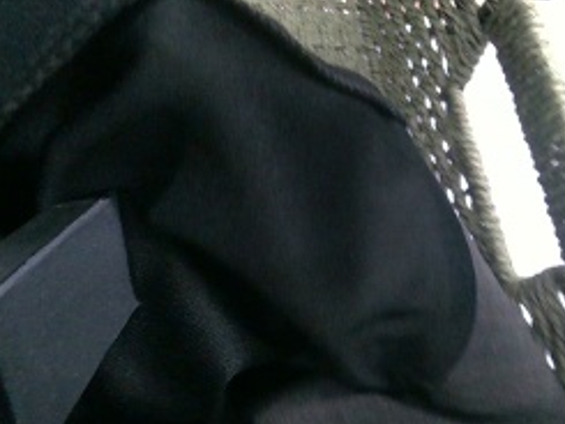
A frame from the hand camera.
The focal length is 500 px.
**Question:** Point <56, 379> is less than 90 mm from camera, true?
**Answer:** Yes.

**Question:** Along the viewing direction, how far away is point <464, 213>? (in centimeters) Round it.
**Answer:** 19 cm.

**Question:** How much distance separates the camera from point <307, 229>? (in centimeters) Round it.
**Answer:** 10 cm.

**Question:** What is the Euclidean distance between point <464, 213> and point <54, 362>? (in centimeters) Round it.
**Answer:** 15 cm.

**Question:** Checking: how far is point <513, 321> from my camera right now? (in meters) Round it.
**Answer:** 0.11 m.

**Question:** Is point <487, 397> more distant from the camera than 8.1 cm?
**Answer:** Yes.

